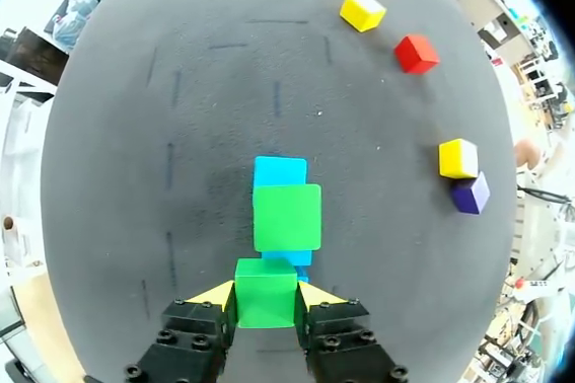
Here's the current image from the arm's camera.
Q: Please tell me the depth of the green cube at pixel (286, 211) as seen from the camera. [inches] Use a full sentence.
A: The z-distance from the camera to the green cube at pixel (286, 211) is 3.7 inches.
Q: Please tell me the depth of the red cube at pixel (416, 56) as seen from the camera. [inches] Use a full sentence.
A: The z-distance from the camera to the red cube at pixel (416, 56) is 4.7 inches.
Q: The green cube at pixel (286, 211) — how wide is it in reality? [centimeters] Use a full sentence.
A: The green cube at pixel (286, 211) has a width of 3.0 centimeters.
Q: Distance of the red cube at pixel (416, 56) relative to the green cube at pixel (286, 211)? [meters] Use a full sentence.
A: The actual distance between the green cube at pixel (286, 211) and the red cube at pixel (416, 56) is close to 0.188 meters.
